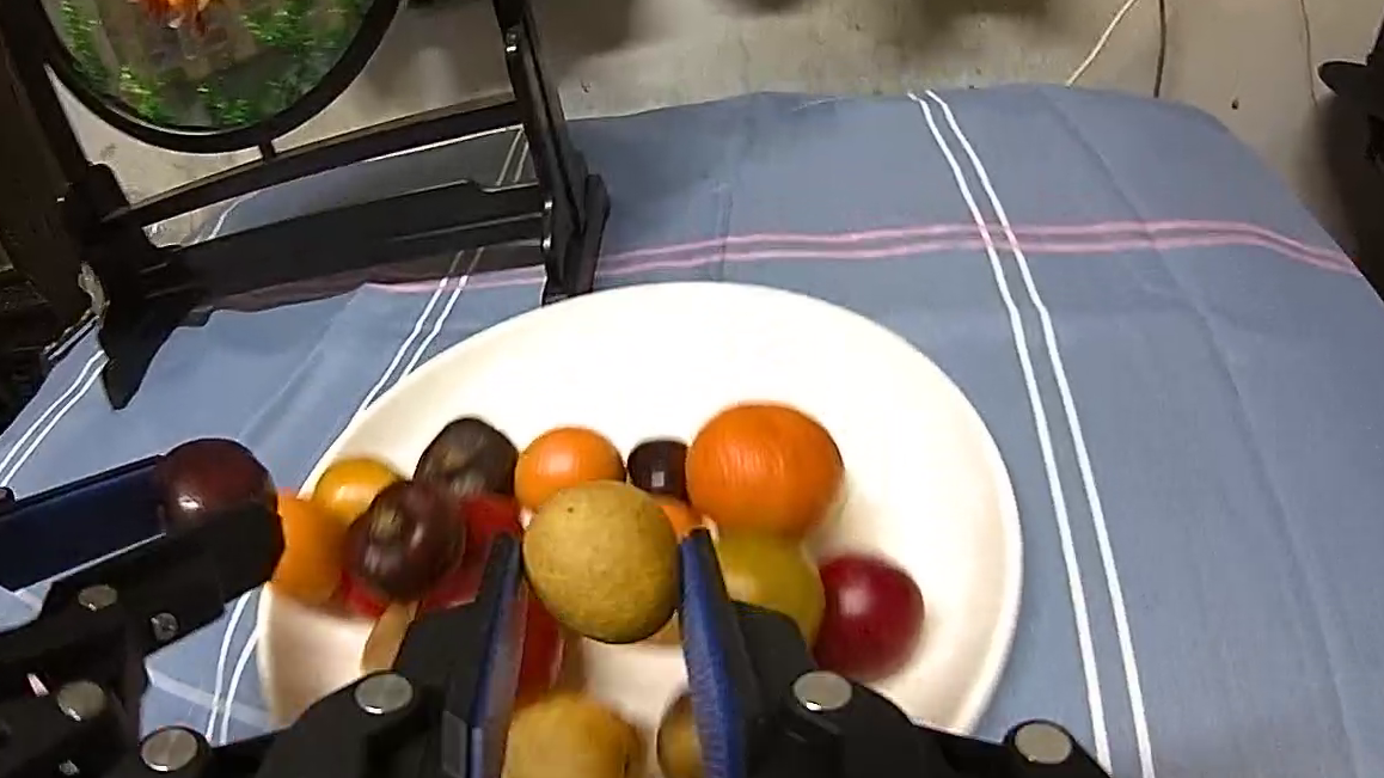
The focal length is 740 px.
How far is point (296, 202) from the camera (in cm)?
59.7
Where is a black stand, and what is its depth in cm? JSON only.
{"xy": [153, 286], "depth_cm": 47.1}
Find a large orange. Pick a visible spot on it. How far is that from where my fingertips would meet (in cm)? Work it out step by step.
Where the fingertips would meet: pixel (611, 570), depth ≈ 12.9 cm
Large orange: pixel (765, 470), depth ≈ 19.1 cm
Forward = object depth - fingertip depth = 19.1 - 12.9 = 6.2 cm
Right of the fingertips ≈ 4.1 cm
Down from the fingertips ≈ -0.9 cm
Straight-line distance = √(forward² + right² + down²) = √(6.2² + 4.1² + (-0.9)²) = 7.5 cm
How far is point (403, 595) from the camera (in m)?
0.212
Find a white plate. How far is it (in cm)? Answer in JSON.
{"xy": [645, 361], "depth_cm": 31.3}
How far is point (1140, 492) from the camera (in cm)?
20.2
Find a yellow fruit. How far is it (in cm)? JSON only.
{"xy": [579, 766], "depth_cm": 16.4}
